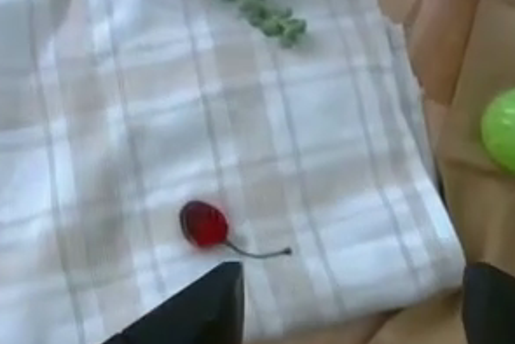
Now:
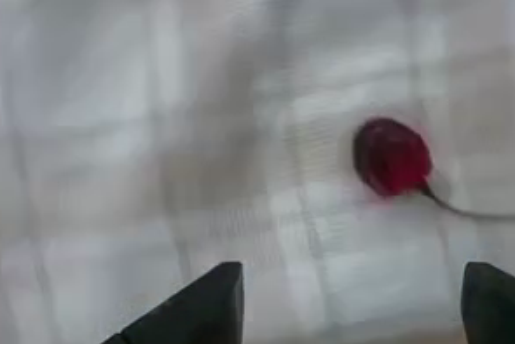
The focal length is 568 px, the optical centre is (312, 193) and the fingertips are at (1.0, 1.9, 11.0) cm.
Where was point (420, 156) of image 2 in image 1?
[220, 222]
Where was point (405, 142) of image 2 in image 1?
[209, 213]
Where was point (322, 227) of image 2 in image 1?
[164, 272]
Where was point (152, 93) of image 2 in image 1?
[54, 197]
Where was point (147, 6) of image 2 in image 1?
[51, 146]
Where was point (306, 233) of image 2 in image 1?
[154, 276]
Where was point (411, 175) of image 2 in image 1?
[214, 234]
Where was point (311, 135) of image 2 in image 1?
[157, 215]
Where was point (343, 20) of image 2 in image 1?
[173, 145]
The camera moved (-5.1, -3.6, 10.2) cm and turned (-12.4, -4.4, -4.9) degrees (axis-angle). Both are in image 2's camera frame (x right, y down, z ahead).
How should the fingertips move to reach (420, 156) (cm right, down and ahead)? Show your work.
Match in image 1: (220, 222)
Lens distortion: small
With the camera's turn undone = (220, 222) rotated by (12.4, 4.4, 4.9) degrees = (267, 92)
Disparity in x = 267 - 420 = -153 px
Pixels from centre = 267 - 312 = -45 px
Depth = (focal length · move right - pixels from centre · move ahead) / disparity = (568 · (-5.1) - (-45) · 10.2) / (-153) = (-2896.8 - (-459)) / (-153) = -2437.8 / (-153) = 15.9 cm
Right of the camera = (x - centre x) · depth / focal length = (420 - 312) · 15.9 / 568 = 3.0 cm
Down from the camera = (y - centre y) · depth / focal length = (156 - 193) · 15.9 / 568 = -1.0 cm
Offset = (right, down, depth) - fingertips = (3.0, -1.0, 15.9) - (1.0, 1.9, 11.0) = (2.0, -2.9, 4.9) cm
Would the fingertips close on that exact spot? no
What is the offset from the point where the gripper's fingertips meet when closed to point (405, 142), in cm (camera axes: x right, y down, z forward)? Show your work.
Match in image 1: (209, 213)
Lens distortion: small
With the camera's turn undone = (209, 213) rotated by (12.4, 4.4, 4.9) degrees = (256, 82)
Disparity in x = 256 - 405 = -149 px
Pixels from centre = 256 - 312 = -56 px
Depth = (focal length · move right - pixels from centre · move ahead) / disparity = (568 · (-5.1) - (-56) · 10.2) / (-149) = (-2896.8 - (-571.2)) / (-149) = -2325.6 / (-149) = 15.6 cm
Right of the camera = (x - centre x) · depth / focal length = (405 - 312) · 15.6 / 568 = 2.6 cm
Down from the camera = (y - centre y) · depth / focal length = (142 - 193) · 15.6 / 568 = -1.4 cm
Offset = (right, down, depth) - fingertips = (2.6, -1.4, 15.6) - (1.0, 1.9, 11.0) = (1.6, -3.3, 4.6) cm
Would the fingertips close on that exact spot? no
